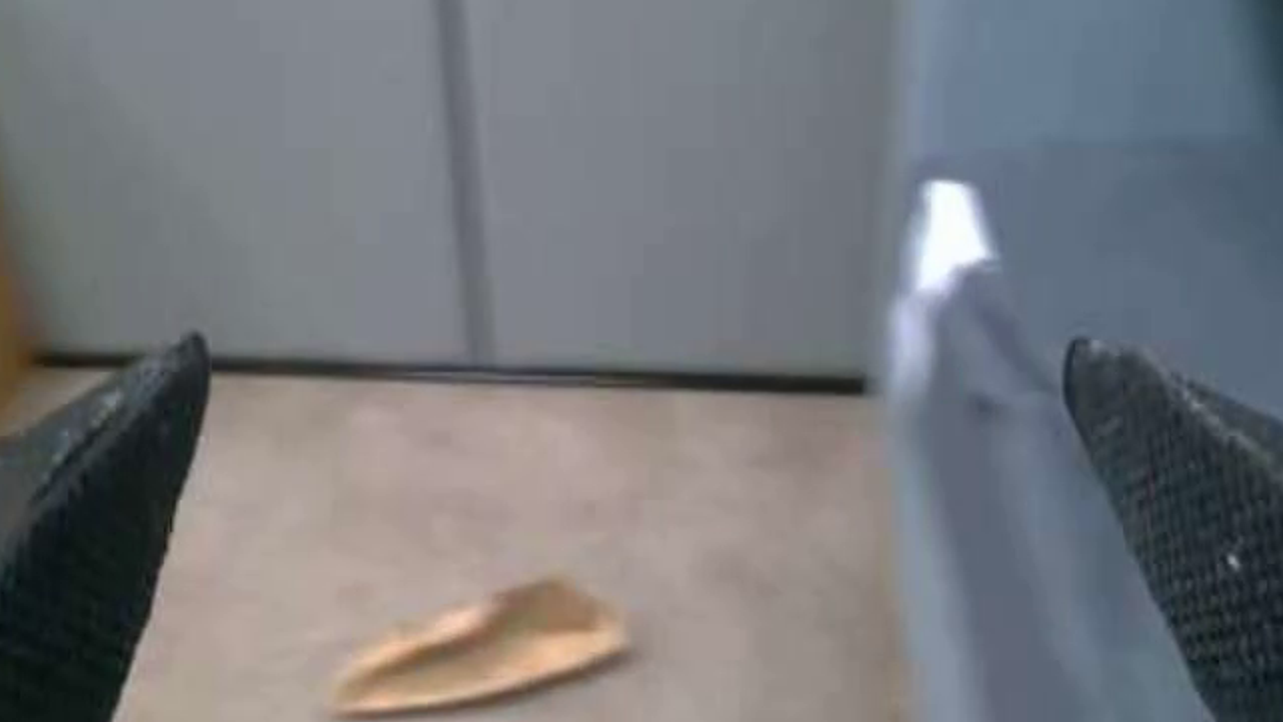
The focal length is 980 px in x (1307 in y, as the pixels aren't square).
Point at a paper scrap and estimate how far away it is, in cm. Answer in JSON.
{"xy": [480, 647], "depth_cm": 77.7}
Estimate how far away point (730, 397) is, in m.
1.032
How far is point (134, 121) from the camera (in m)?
1.017
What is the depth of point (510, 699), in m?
0.763
